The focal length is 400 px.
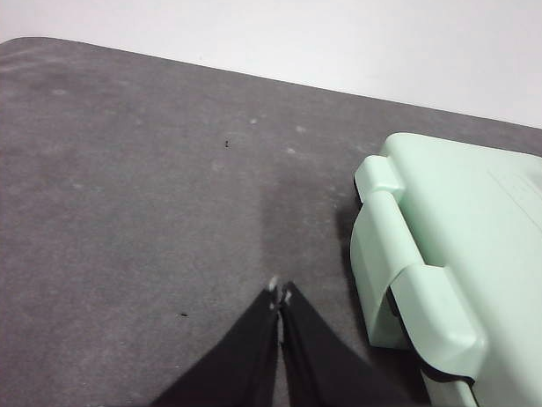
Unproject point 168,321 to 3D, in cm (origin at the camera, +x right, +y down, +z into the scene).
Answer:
(-6.3, 7.3, 24.8)

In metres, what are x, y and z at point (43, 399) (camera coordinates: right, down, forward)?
(-0.111, 0.096, 0.199)

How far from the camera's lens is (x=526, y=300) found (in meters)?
0.19

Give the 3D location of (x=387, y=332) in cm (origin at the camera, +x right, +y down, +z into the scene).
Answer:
(7.2, 7.9, 24.6)

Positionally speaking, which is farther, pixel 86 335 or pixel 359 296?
pixel 359 296

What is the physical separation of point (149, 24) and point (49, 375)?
569mm

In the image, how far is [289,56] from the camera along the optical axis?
0.67 m

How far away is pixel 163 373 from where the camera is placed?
8.71 inches

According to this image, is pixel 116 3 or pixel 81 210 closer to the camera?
pixel 81 210

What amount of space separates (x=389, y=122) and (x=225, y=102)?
0.838 ft

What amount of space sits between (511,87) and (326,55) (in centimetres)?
33.5

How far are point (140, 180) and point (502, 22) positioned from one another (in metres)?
0.62

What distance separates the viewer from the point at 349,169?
1.508 feet

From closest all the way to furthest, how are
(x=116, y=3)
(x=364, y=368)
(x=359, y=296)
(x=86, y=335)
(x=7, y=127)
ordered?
(x=364, y=368) → (x=86, y=335) → (x=359, y=296) → (x=7, y=127) → (x=116, y=3)

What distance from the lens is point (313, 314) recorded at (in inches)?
3.86

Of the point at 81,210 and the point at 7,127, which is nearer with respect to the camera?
the point at 81,210

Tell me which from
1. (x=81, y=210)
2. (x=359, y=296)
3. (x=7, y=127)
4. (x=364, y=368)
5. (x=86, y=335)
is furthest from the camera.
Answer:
(x=7, y=127)

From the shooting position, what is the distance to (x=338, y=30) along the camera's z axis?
63.9 cm

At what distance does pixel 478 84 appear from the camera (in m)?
0.69

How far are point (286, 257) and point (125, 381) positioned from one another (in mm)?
144

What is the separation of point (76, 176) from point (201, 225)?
121 millimetres

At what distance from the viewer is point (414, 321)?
0.631ft

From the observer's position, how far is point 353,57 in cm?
66.5
